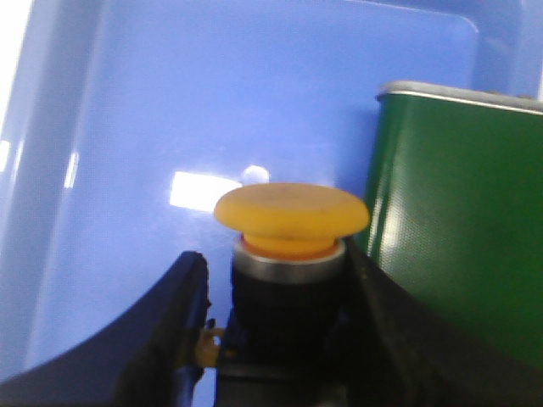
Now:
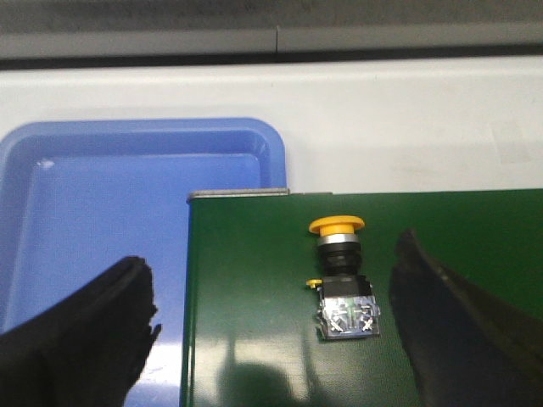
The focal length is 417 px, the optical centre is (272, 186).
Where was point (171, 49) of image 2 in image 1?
out of view
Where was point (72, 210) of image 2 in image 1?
[162, 69]
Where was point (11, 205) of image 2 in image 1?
[70, 46]
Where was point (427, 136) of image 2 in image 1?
out of view
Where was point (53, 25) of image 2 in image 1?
out of view
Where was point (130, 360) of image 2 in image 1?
on the gripper
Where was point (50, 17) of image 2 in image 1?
out of view
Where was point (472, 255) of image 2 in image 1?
out of view
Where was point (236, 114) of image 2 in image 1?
out of view
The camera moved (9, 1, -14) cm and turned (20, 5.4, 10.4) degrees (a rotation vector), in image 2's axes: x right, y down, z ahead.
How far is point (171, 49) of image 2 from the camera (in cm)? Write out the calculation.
Match in image 1: out of view, so can't triangulate
Depth ≈ 41.1 cm
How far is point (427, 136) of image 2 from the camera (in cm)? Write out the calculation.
Match in image 1: out of view, so can't triangulate
Depth ≈ 40.0 cm
